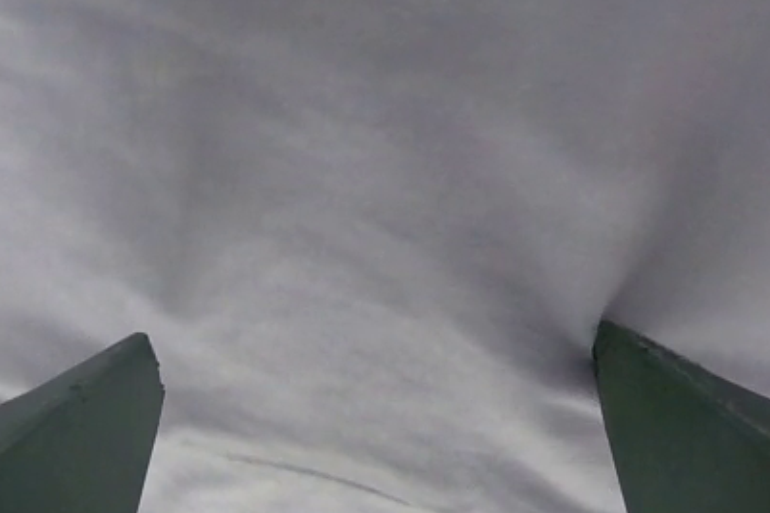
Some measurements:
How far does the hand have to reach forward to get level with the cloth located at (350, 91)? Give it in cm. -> 2.5 centimeters
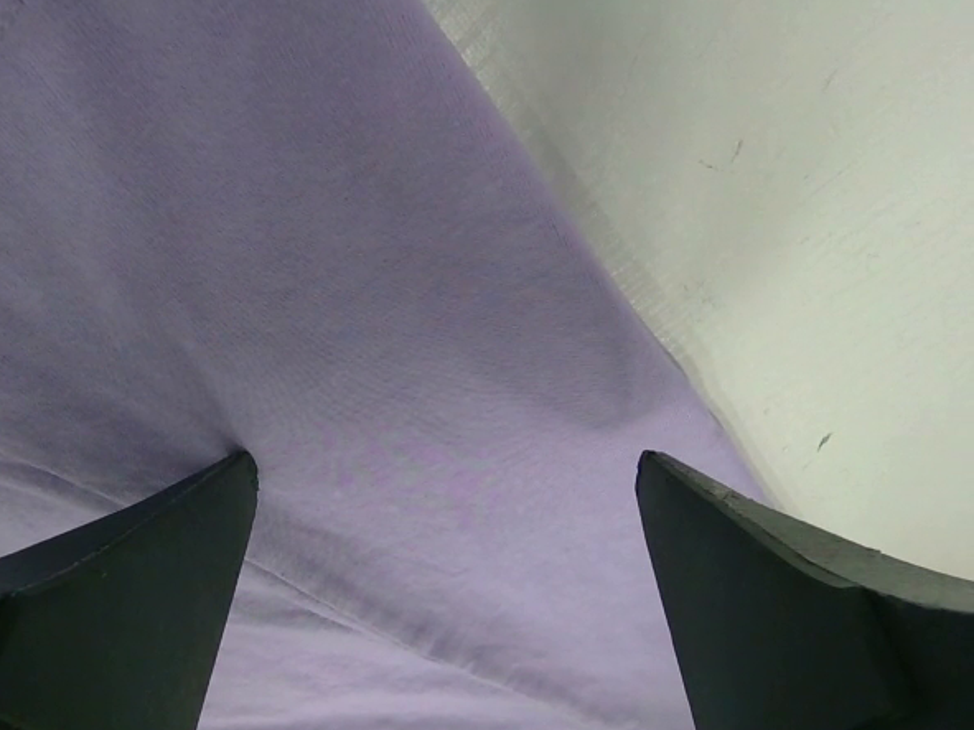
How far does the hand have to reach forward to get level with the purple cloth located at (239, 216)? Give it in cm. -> 1.3 centimeters
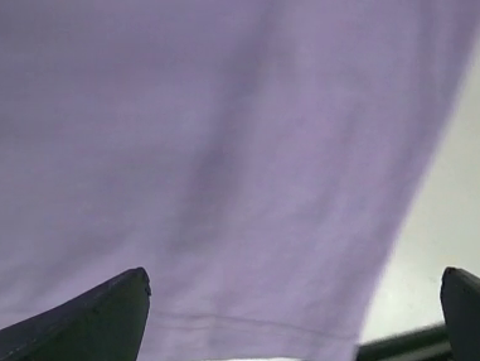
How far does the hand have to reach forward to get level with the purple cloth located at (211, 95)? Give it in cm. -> 9.8 centimeters
